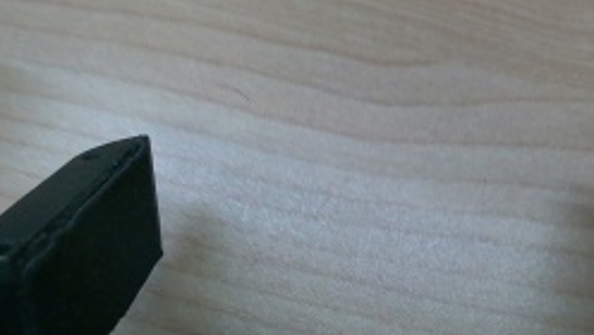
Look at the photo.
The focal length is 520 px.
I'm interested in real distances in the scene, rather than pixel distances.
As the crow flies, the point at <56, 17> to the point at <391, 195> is 9.1 cm.
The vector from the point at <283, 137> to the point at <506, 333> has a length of 5.8 cm.
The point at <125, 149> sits 8.2 cm from the camera.
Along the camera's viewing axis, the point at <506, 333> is 9.5 cm out.
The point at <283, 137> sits 11.2 cm from the camera.
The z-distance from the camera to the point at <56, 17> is 12.8 cm.
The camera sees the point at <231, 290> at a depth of 10.3 cm.
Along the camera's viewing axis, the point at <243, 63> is 11.9 cm out.
